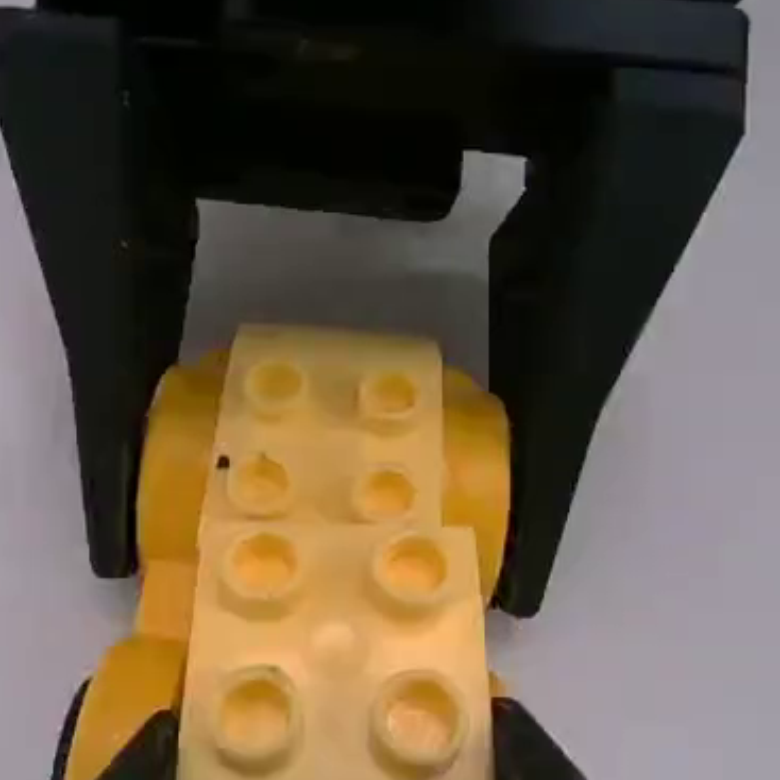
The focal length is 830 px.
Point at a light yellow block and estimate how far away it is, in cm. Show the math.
Location: (336, 766)
Endpoints: (181, 736), (489, 736)
Size in pixels = 489 − 181 = 308 px
Actual size ≈ 3.2 cm
Depth = focal length × actual size / size in pixels = 830 × 3.2 / 308 = 8.6 cm
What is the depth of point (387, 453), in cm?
11.3
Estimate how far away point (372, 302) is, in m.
0.181
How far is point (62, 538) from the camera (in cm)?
14.9
